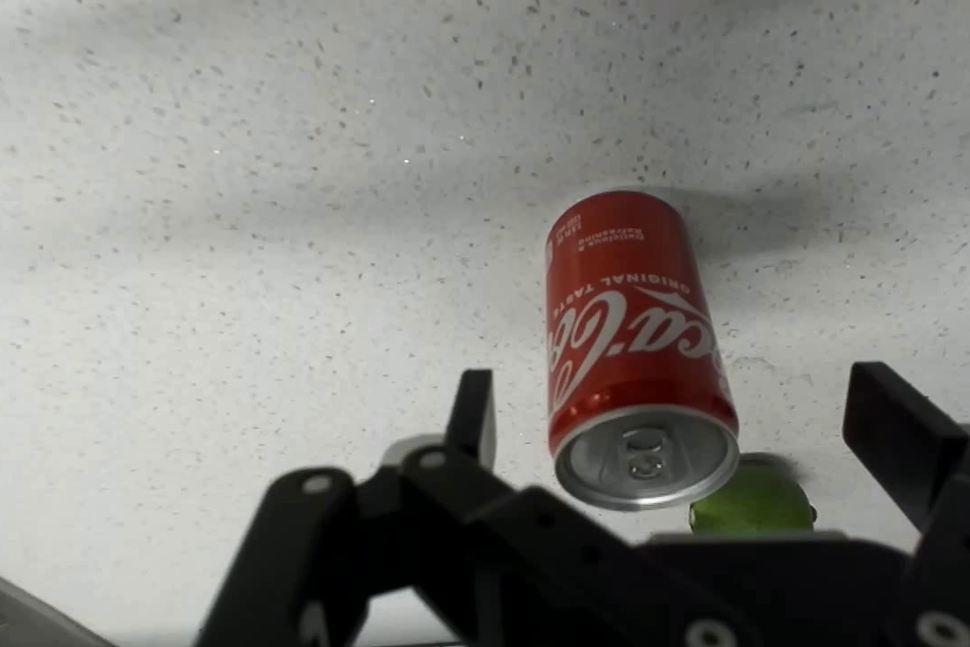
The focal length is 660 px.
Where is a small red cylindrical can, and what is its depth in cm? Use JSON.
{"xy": [642, 414], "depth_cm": 18.4}
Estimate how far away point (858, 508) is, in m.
0.407
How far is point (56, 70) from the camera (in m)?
0.212
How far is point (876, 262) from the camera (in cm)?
26.8
